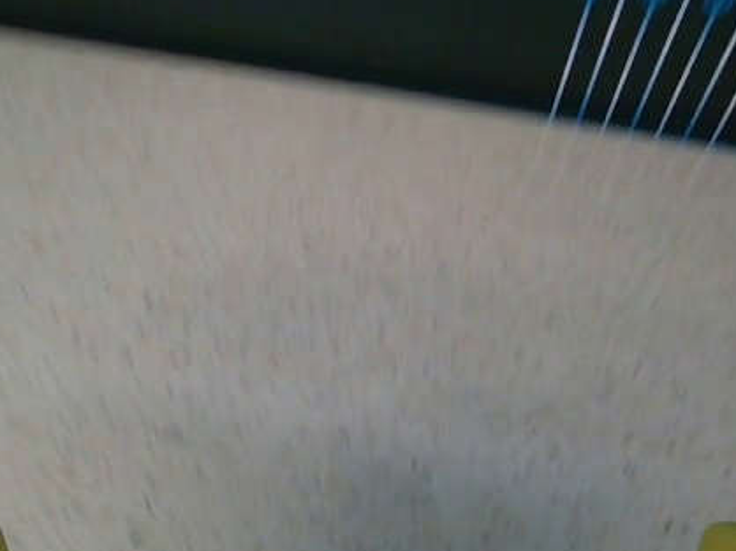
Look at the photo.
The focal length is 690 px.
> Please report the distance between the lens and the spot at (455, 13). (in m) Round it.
0.45 m.
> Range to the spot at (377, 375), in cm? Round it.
30 cm.
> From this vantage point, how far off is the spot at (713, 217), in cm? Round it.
41 cm.
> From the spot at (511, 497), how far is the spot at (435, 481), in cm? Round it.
3 cm.
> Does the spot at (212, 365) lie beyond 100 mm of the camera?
Yes.
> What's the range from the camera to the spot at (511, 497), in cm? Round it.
27 cm.
